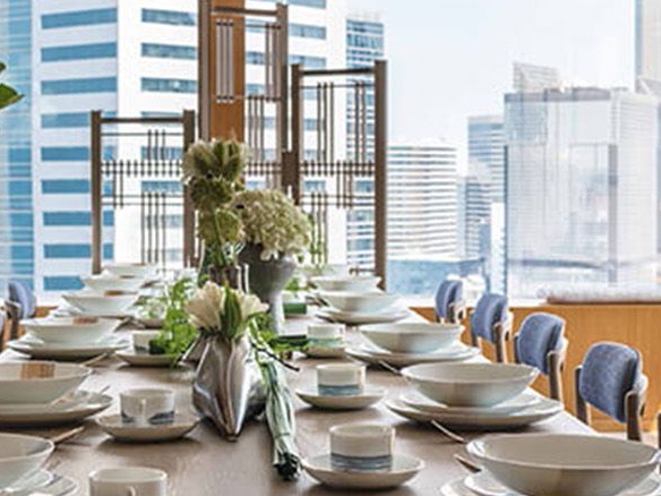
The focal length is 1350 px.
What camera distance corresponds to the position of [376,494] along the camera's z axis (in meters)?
2.05

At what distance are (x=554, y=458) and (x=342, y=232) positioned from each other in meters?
5.45

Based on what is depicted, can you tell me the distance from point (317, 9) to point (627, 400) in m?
4.60

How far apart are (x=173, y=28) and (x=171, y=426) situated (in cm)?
528

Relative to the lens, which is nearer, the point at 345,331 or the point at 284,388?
the point at 284,388

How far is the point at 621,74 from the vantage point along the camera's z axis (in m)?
7.63

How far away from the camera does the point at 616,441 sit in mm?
2037

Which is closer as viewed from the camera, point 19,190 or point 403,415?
point 403,415

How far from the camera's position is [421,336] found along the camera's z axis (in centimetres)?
341

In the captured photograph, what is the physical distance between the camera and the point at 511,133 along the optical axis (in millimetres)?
7618

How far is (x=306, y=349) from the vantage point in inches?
136

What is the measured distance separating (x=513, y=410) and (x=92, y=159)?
433cm

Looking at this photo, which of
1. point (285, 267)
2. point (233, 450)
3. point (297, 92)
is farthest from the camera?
point (297, 92)

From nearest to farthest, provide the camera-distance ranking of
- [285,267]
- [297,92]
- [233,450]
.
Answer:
1. [233,450]
2. [285,267]
3. [297,92]

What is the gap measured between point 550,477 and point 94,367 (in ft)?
5.76

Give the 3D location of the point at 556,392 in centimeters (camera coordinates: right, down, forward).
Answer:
(67, 43, 415)

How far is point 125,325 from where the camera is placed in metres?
4.25

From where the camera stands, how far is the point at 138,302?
448cm

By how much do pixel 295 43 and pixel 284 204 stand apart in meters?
4.50

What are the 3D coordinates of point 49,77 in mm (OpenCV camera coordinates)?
(-1538, -931, 7285)

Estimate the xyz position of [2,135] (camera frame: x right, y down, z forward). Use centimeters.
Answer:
(-179, -61, 726)

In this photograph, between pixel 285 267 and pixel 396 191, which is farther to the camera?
pixel 396 191

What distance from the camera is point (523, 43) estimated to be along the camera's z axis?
762 cm
